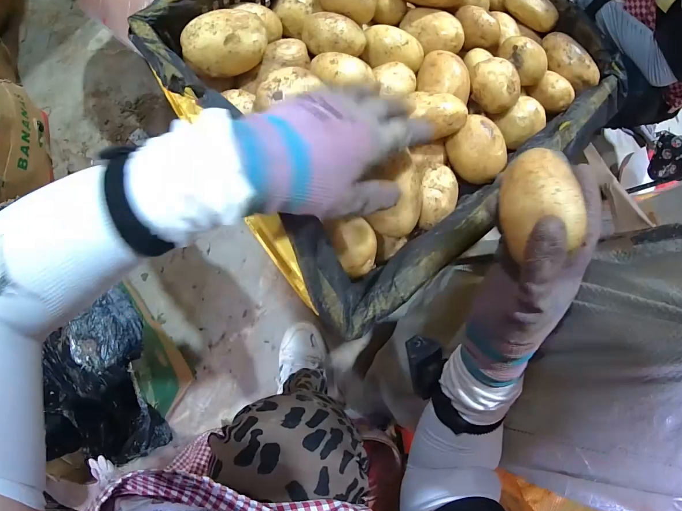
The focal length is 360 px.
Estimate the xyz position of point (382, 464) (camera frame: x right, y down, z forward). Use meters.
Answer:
(0.090, 0.447, 0.663)

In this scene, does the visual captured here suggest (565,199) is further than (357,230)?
No

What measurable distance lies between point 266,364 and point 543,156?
65.1 centimetres

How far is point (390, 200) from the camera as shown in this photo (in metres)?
0.274

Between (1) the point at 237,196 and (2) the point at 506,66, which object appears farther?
(2) the point at 506,66

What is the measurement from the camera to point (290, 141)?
19.5 centimetres

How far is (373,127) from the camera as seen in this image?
0.229 meters

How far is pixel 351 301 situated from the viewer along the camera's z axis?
11.34 inches

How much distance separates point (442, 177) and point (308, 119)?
18.7 cm

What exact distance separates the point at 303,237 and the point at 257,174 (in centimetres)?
9.7

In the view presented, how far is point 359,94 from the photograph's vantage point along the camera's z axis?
25.6 cm

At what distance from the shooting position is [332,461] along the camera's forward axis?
250mm

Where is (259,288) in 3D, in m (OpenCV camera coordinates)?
(-0.166, 0.069, 0.712)

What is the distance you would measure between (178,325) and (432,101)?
632 mm

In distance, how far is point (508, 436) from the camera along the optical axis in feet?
1.044

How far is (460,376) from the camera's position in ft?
0.908

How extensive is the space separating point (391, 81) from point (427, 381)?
0.325 metres

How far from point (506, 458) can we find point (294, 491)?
0.812ft

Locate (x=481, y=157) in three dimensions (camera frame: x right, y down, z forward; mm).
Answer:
(159, -108, 368)

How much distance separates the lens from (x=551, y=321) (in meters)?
0.208
